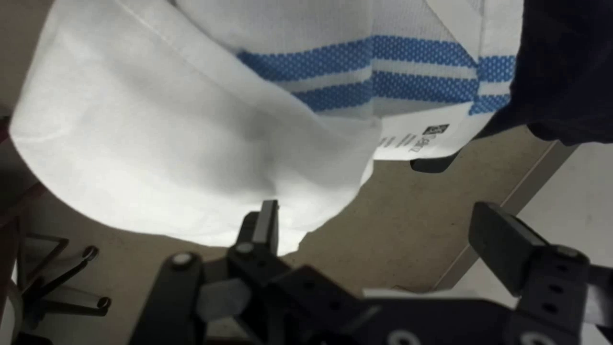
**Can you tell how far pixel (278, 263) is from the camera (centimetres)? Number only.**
10.8

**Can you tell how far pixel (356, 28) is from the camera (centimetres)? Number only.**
11.7

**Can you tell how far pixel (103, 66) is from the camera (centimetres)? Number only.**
14.1

